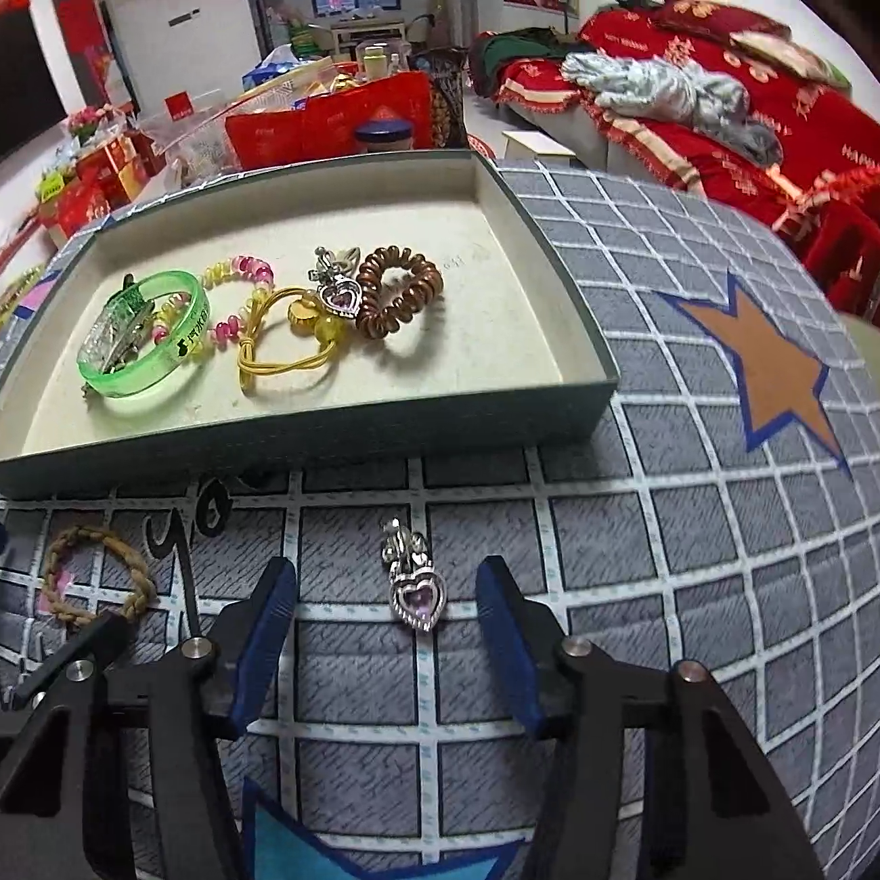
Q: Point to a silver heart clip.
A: (416,583)
